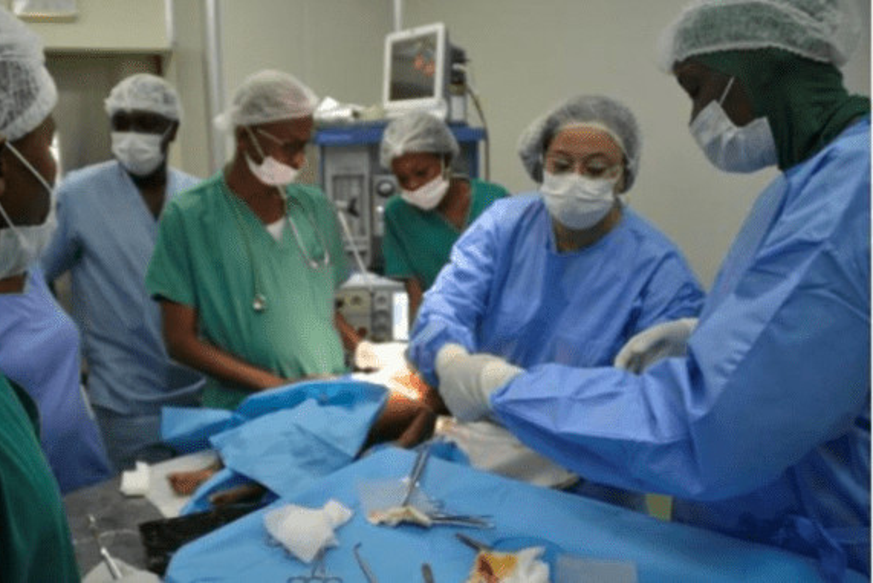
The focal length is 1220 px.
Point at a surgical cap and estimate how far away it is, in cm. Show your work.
Pixel: (583, 117)
Edge pixels: (520, 138), (638, 126)
Apparent span = √((638 - 520)² + (138 - 126)²) = 119 px
True span ≈ 26.6 cm
Depth = focal length × true span / apparent span = 1220 × 26.6 / 119 = 272.7 cm
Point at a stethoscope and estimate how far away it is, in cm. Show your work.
Pixel: (298, 244)
Edge pixels: (251, 306), (309, 213)
Apparent span = √((309 - 251)² + (306 - 213)²) = 110 px
True span ≈ 25.3 cm
Depth = focal length × true span / apparent span = 1220 × 25.3 / 110 = 280.6 cm
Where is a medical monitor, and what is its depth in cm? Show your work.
Pixel: (416, 71)
Edge pixels: (408, 110), (425, 25)
Apparent span = √((425 - 408)² + (110 - 25)²) = 87 px
True span ≈ 28.7 cm
Depth = focal length × true span / apparent span = 1220 × 28.7 / 87 = 402.5 cm
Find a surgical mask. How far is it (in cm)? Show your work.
Pixel: (20, 236)
Edge pixels: (11, 276), (29, 162)
Apparent span = √((29 - 11)² + (276 - 162)²) = 115 px
True span ≈ 16.8 cm
Depth = focal length × true span / apparent span = 1220 × 16.8 / 115 = 178.2 cm
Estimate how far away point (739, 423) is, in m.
1.87
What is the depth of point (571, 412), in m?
2.06
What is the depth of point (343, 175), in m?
4.04
